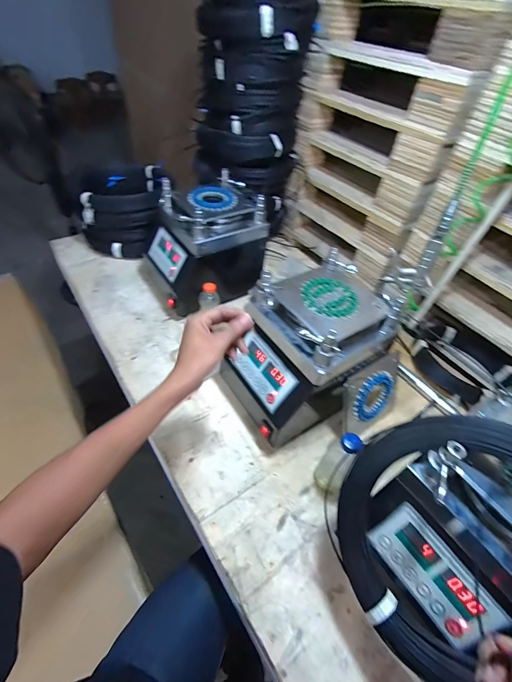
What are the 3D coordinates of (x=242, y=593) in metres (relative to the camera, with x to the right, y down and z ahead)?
(-0.022, 0.406, 0.519)

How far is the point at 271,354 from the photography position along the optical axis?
0.622 m

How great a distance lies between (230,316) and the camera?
1.570ft

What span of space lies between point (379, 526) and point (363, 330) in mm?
305

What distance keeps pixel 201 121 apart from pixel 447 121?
0.720m

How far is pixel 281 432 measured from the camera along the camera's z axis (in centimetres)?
68.8

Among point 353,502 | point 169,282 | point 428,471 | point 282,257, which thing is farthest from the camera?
point 282,257

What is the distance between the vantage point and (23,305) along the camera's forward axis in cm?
112.2

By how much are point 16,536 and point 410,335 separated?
0.968 metres

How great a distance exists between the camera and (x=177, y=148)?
5.639 feet

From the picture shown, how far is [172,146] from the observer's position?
69.26 inches

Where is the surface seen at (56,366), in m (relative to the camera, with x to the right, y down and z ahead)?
(-0.758, 0.097, 1.229)

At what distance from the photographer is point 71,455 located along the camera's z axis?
0.376m

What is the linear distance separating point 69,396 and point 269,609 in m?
1.081

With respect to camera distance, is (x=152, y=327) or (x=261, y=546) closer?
(x=261, y=546)

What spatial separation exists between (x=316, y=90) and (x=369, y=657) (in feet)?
4.581

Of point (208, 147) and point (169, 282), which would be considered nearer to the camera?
point (169, 282)

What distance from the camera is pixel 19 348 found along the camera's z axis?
110.1 centimetres

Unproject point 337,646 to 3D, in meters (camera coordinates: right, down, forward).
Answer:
(0.123, 0.458, 0.484)

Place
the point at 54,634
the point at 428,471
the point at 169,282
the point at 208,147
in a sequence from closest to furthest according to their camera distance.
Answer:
the point at 428,471, the point at 54,634, the point at 169,282, the point at 208,147

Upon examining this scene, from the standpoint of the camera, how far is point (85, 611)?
55.7 cm

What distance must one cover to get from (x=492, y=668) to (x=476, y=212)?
2.693 ft
